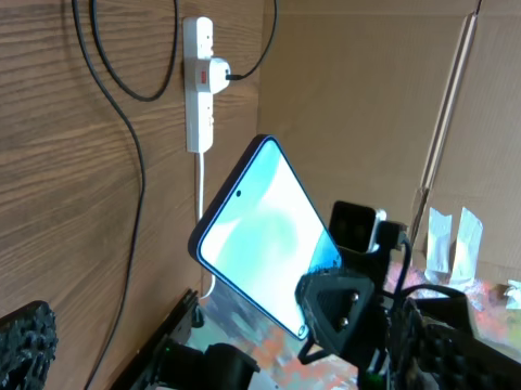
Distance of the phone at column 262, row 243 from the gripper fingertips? The distance separating the phone at column 262, row 243 from the fingertips is 10.6 cm.
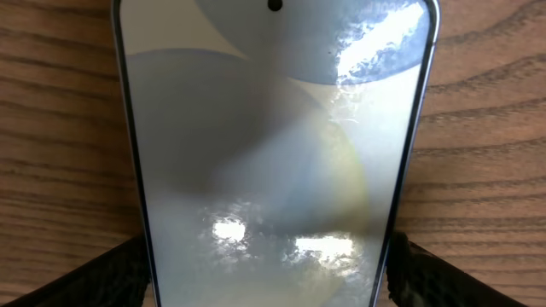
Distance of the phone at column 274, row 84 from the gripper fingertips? The distance separating the phone at column 274, row 84 from the fingertips is 5.8 cm.
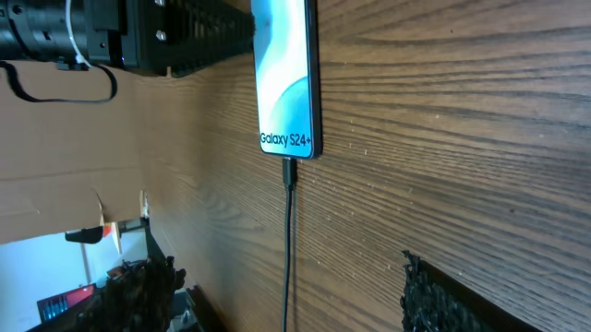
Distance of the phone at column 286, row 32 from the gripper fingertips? The distance separating the phone at column 286, row 32 from the fingertips is 17.5 cm.
